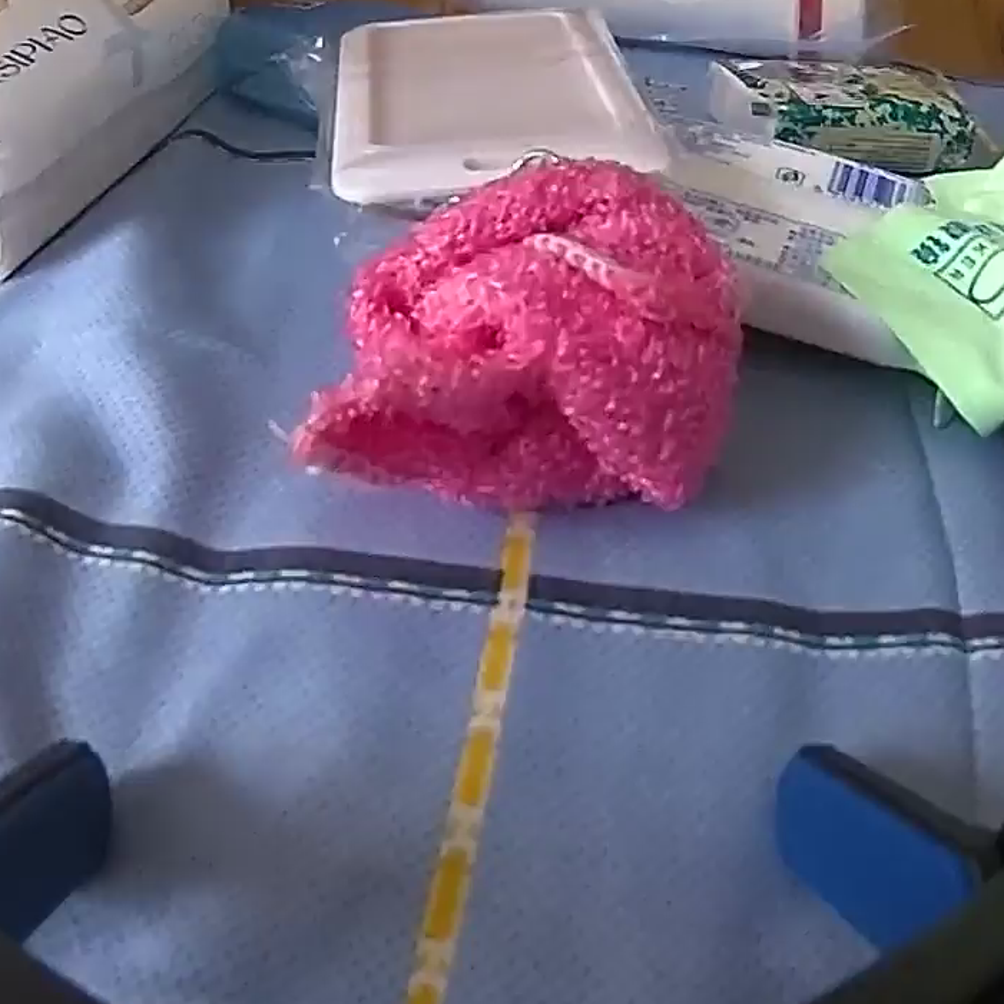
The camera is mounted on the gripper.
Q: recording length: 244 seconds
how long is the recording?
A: the recording is 244 seconds long.
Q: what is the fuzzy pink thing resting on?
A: it's resting on a blue-grey cloth with dark and yellow stripes.
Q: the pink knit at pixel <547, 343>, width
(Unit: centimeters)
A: 6.6 cm.
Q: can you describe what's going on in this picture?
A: a crumpled, fuzzy pink knitted item sits in the middle of a striped cloth, with several packaged things behind it, including a light green packet on the right. two blue gripper fingers show at the bottom corners, and they aren't holding anything.
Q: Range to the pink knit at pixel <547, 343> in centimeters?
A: 16.4 cm.
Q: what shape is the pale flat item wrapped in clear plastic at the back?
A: it's a rectangle with rounded corners and a raised rim.
